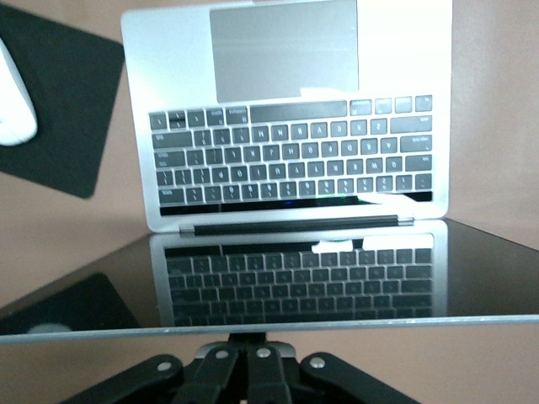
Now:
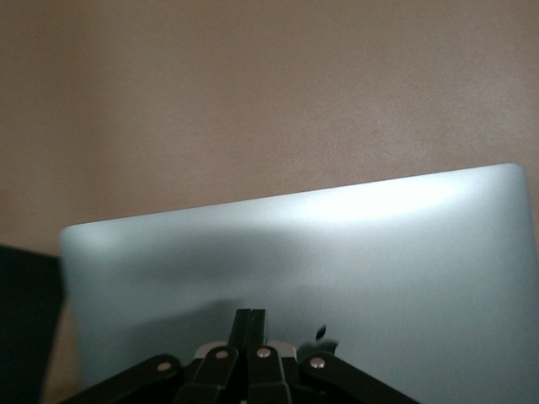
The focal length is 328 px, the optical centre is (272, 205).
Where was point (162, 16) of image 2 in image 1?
out of view
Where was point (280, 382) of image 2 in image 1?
on the gripper
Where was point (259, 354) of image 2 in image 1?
on the gripper
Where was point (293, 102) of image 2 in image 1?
out of view
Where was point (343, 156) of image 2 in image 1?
out of view
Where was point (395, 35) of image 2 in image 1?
out of view
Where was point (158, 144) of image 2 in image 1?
out of view
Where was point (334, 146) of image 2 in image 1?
out of view
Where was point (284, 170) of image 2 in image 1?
out of view
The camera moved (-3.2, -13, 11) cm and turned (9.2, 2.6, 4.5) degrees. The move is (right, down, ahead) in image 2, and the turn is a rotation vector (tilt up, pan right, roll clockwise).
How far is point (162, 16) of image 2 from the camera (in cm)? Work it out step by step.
Match in image 1: out of view, so can't triangulate
Estimated depth ≈ 21.7 cm
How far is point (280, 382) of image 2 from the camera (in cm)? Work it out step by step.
Match in image 1: it moves with the camera, so can't triangulate
Estimated depth ≈ 9.4 cm
